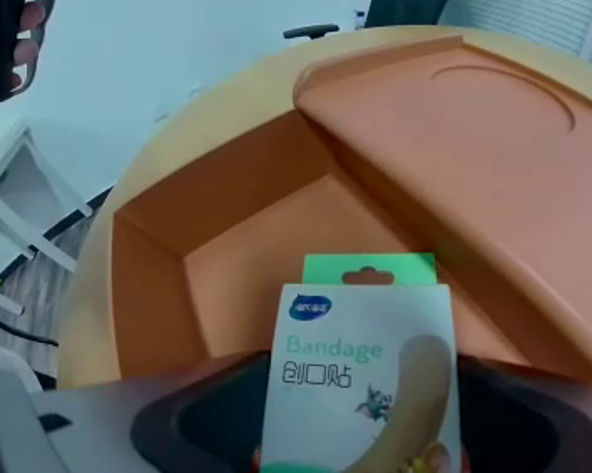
Query: The point at <211, 49>: more than 200 cm from the lens or not? Reply YES or NO.
Result: NO
Query: At what distance from the camera does the point at <457, 61> appear?
Result: approx. 12.3 cm
Query: Estimate the true distance between the point at <296, 438> and the point at <352, 360>.
Result: approx. 3.2 cm
